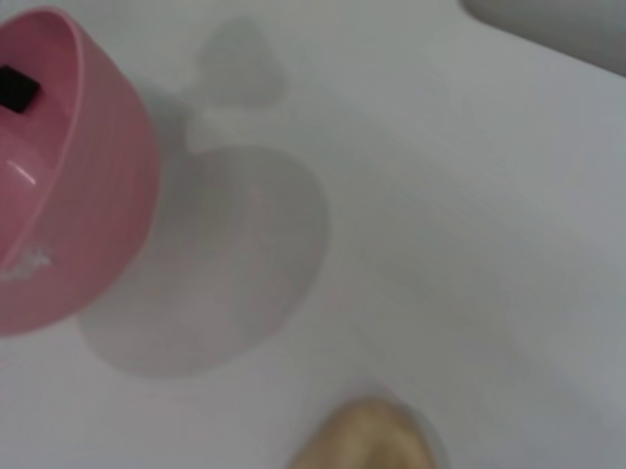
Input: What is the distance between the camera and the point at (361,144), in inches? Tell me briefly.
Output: The distance from the camera to the point at (361,144) is 13.7 inches.
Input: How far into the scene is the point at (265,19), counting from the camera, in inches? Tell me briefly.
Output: The z-distance from the camera to the point at (265,19) is 17.3 inches.
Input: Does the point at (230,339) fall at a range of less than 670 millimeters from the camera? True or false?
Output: true
